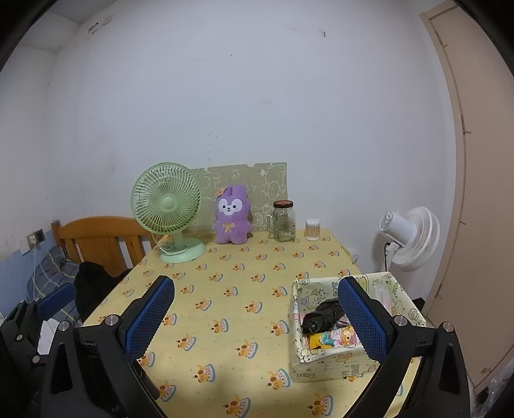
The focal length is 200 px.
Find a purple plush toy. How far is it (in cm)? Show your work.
Position in the image: (233, 205)
Edge pixels: (232, 186), (233, 243)
Size in pixels = √((233 - 232)² + (243 - 186)²) = 57 px
True size ≈ 21.8 cm
Depth = focal length × true size / size in pixels = 200 × 21.8 / 57 = 76.5 cm
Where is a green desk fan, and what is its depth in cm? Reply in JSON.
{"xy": [166, 198], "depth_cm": 50.2}
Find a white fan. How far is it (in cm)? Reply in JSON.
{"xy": [413, 231], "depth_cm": 61.2}
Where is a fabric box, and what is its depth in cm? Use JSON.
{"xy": [343, 362], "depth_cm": 18.6}
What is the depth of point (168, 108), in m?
0.668
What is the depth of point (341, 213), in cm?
79.7
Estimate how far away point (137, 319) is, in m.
0.067
